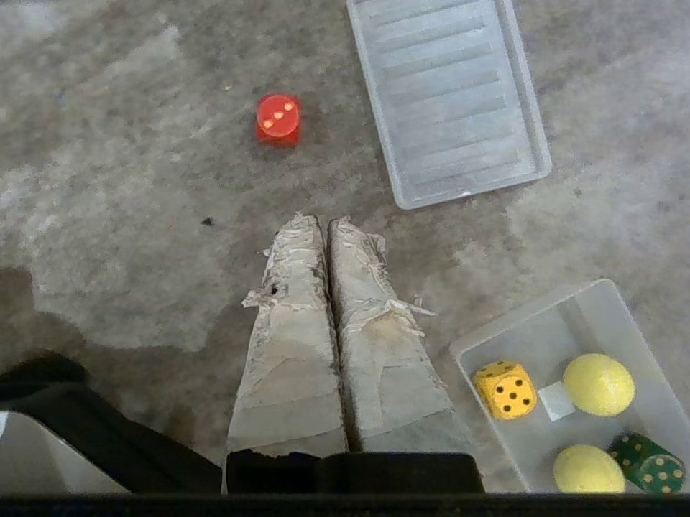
Question: If someone looked at this image through the back of the sheet, on which side of the dark green die seen at 650,465 would they see the red die seen at 279,108, right or left?
Answer: right

Question: A person faces the camera. To push the dark green die seen at 650,465 toward the red die seen at 279,108, which way should they slide it, their right or left?
Answer: right

